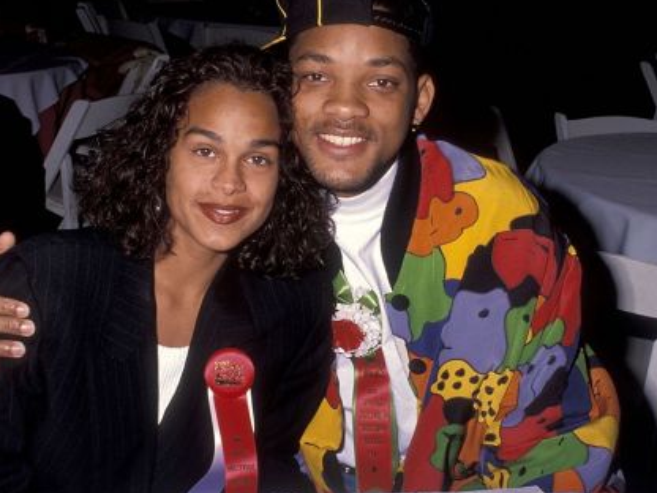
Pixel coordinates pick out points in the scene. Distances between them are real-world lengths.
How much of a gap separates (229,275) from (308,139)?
12.8 inches

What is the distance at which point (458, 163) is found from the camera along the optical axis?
195 centimetres

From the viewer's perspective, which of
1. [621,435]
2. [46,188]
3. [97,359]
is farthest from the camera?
[46,188]

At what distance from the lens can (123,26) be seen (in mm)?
6622

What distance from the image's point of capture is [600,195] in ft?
10.6

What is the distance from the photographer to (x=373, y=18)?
1.82 meters

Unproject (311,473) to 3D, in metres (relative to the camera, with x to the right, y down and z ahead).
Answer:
(-0.04, 0.48, 1.91)

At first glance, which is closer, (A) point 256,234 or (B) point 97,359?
(B) point 97,359

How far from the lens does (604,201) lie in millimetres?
3190

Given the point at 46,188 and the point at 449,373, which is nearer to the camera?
the point at 449,373

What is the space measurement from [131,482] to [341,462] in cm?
48

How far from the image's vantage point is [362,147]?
1.84 metres

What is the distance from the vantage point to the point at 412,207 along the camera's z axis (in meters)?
1.85

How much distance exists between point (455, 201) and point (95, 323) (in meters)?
0.76

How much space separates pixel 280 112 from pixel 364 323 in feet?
1.48

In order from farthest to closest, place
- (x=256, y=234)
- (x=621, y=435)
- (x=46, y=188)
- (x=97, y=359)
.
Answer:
1. (x=46, y=188)
2. (x=621, y=435)
3. (x=256, y=234)
4. (x=97, y=359)

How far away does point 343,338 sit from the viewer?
1.83 meters

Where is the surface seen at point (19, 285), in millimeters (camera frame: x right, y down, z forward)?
(-539, 68, 1549)

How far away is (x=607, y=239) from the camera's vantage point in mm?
3162

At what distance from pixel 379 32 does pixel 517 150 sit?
555 cm

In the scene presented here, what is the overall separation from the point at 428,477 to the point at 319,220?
554mm

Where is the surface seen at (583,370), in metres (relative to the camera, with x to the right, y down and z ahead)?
(0.49, 0.24, 1.78)

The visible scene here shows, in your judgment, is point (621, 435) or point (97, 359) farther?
point (621, 435)
